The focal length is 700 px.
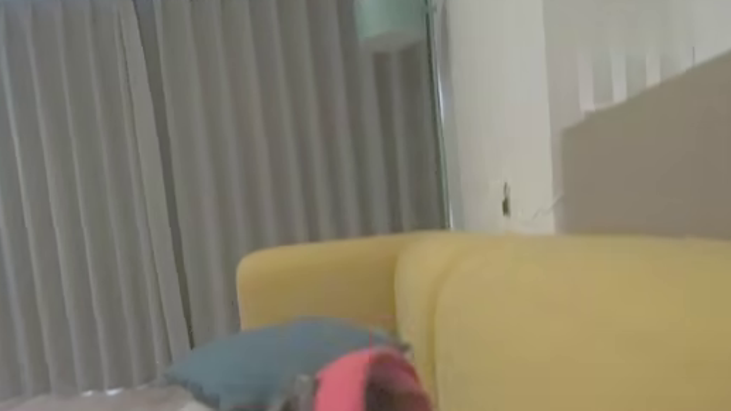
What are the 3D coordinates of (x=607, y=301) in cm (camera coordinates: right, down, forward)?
(18.1, 7.3, 52.9)

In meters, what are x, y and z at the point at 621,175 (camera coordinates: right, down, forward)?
(0.443, -0.046, 1.268)

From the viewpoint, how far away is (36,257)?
3.569 metres

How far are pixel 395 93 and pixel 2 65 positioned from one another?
1997 mm

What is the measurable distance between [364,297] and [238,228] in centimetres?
119.2

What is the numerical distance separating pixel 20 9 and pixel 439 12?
208.2 centimetres

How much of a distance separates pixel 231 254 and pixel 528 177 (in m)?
2.073

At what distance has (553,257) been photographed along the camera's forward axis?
808 millimetres

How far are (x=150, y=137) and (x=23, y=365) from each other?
1394 millimetres

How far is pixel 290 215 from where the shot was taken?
359.2 cm

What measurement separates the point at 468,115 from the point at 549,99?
109.4 cm

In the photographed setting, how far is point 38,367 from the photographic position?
354.1 cm

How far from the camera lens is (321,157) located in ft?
11.827

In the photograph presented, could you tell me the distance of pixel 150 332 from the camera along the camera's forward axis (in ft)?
11.620

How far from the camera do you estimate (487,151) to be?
2415mm

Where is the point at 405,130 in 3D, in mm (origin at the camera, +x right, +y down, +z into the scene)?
(191, -357, 3606)

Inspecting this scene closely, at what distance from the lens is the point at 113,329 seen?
354.7 centimetres

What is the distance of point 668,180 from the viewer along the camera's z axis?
107.4 cm
